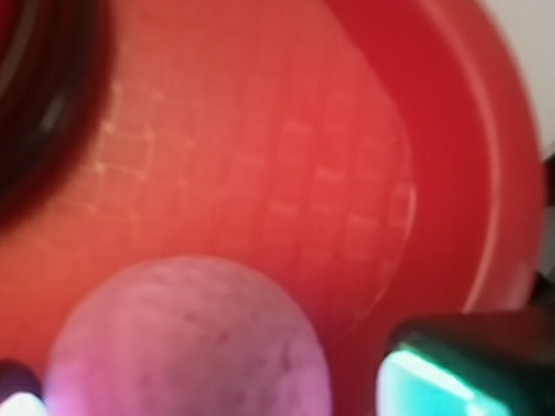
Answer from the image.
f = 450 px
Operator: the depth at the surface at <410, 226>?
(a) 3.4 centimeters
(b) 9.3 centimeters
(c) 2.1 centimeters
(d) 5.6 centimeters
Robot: b
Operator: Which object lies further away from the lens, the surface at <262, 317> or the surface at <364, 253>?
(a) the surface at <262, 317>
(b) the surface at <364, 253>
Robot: b
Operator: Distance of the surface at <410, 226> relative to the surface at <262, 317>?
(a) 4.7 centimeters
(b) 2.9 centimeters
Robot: a
